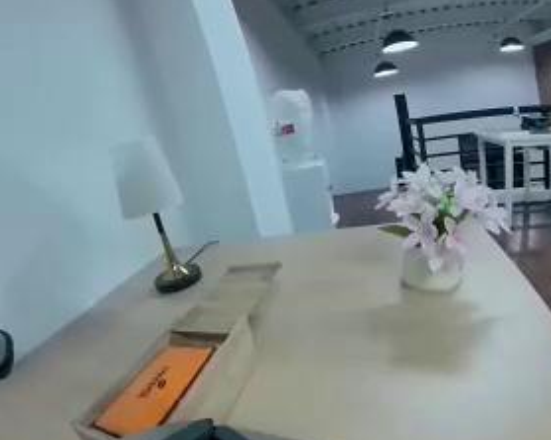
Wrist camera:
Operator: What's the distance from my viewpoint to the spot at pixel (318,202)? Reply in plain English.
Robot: The spot at pixel (318,202) sits 189.7 centimeters from the camera.
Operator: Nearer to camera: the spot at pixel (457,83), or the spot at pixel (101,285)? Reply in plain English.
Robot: Measured from the camera, the closer of the spot at pixel (457,83) and the spot at pixel (101,285) is the spot at pixel (101,285).
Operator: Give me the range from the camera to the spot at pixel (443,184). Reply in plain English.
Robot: The depth of the spot at pixel (443,184) is 47.4 centimeters.
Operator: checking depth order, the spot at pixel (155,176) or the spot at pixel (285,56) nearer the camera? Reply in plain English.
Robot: Checking the spot at pixel (155,176) against the spot at pixel (285,56), the one with less depth is the spot at pixel (155,176).
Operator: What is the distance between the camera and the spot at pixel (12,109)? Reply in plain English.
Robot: Seen from the camera, the spot at pixel (12,109) lies at a depth of 58.7 centimeters.
